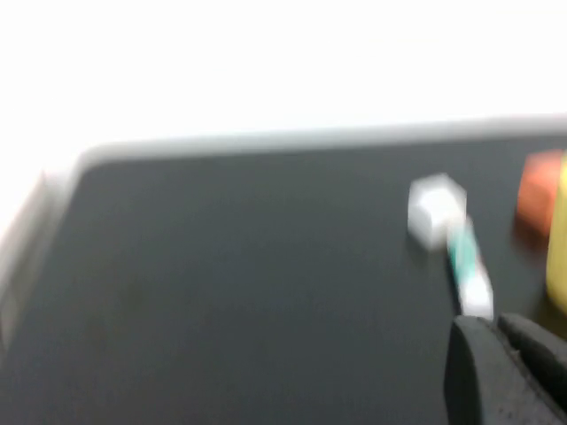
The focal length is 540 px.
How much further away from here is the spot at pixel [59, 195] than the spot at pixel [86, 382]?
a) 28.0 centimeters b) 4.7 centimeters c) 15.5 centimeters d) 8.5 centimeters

a

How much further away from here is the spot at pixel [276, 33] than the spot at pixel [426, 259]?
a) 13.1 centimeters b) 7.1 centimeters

a

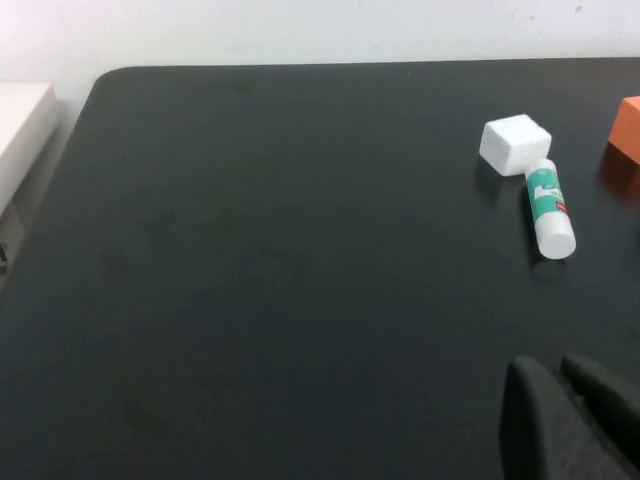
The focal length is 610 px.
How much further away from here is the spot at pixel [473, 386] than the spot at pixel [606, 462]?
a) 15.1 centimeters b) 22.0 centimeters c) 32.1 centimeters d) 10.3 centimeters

b

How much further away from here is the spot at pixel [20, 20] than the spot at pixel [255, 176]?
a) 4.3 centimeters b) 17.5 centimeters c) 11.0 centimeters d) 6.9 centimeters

c

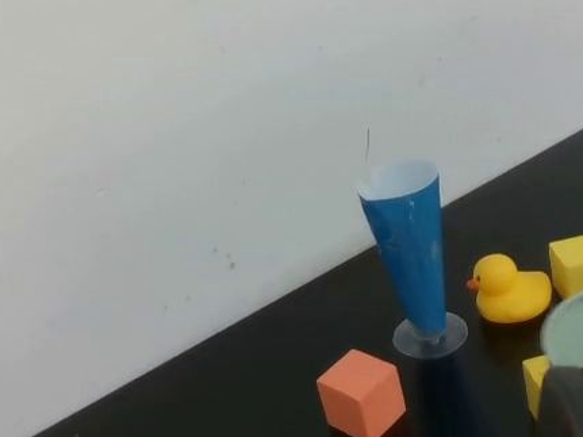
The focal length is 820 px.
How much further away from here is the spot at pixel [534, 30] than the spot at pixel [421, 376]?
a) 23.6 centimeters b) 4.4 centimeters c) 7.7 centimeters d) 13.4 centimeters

a

